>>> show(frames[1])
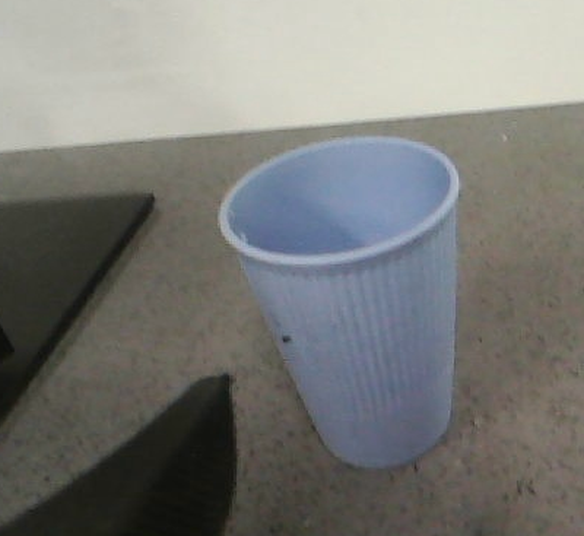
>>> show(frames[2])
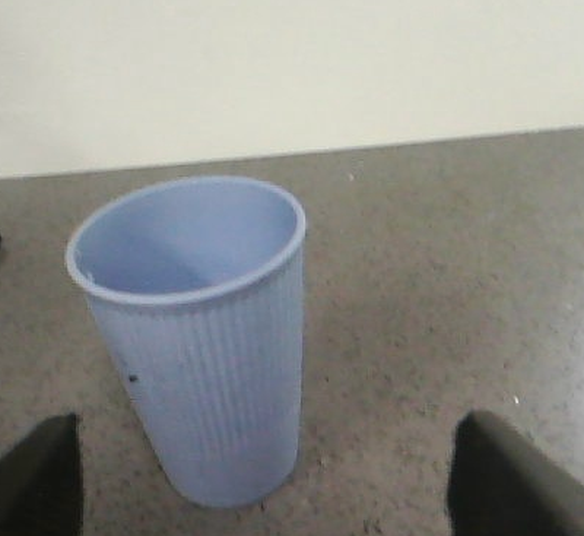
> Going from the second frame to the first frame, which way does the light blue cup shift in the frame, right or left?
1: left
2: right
2: right
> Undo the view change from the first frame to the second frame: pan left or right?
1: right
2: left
2: left
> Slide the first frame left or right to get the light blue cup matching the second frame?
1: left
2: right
1: left
